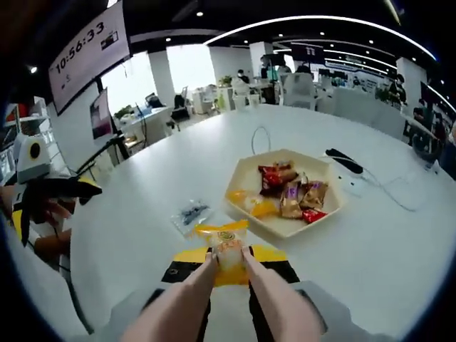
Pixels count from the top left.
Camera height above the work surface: 19.8 cm
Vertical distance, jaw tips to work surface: 7.7 cm
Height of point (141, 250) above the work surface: 0.0 cm
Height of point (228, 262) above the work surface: 8.1 cm
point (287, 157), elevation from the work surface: 2.0 cm
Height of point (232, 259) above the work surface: 8.2 cm
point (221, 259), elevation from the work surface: 8.4 cm
